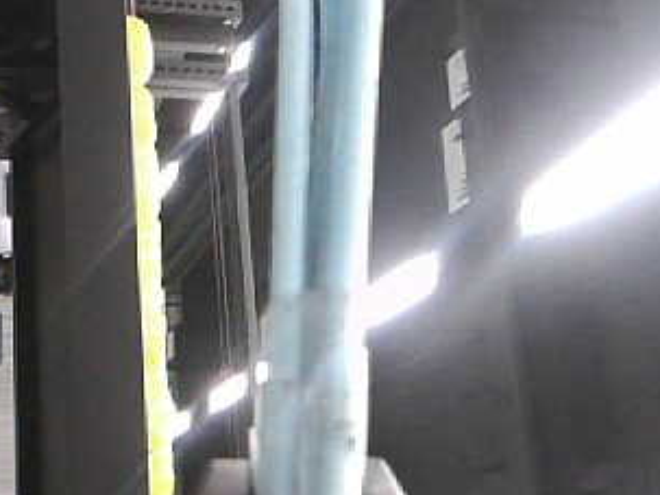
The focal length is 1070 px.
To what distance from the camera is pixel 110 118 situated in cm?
150.9

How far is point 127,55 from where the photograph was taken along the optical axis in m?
1.543

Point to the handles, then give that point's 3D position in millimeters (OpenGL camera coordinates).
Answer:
(323,225), at (-1, 2, -104)

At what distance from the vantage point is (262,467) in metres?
0.107

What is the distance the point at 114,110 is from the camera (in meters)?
1.515

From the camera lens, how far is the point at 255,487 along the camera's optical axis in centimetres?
10.6

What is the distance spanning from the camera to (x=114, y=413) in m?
1.418

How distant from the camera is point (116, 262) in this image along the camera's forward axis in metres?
1.464

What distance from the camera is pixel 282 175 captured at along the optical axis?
0.105m
